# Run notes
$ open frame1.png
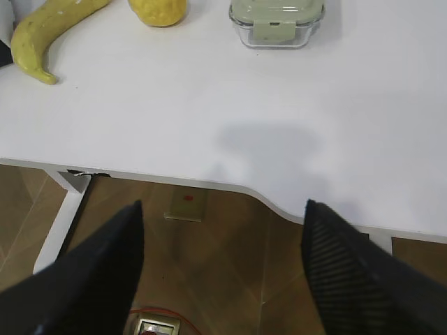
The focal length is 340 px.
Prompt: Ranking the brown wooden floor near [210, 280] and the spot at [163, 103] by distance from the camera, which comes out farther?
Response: The brown wooden floor near [210, 280].

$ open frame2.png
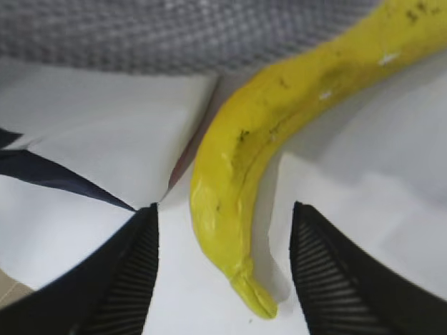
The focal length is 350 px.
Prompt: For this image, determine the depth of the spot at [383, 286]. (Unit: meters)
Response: 0.073 m.

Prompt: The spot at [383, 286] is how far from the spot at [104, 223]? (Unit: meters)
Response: 0.204 m.

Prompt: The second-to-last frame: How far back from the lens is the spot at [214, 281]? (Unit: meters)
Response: 1.076 m.

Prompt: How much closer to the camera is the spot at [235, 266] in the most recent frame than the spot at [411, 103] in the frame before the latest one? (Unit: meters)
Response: 0.182 m.

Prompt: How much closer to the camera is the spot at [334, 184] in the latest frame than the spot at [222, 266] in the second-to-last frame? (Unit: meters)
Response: 0.919 m.

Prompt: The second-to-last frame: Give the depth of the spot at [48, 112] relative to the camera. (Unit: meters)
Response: 0.404 m.

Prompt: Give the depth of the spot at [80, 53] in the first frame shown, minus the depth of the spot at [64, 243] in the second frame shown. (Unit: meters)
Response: 0.197 m.

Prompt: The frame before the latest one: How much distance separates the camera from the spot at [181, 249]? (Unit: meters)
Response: 1.140 m.

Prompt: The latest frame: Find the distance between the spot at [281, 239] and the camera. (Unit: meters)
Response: 0.190 m.

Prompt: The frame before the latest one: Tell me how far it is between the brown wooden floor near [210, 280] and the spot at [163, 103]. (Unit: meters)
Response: 0.823 m.

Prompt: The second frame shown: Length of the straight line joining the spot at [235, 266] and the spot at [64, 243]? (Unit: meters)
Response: 0.143 m.

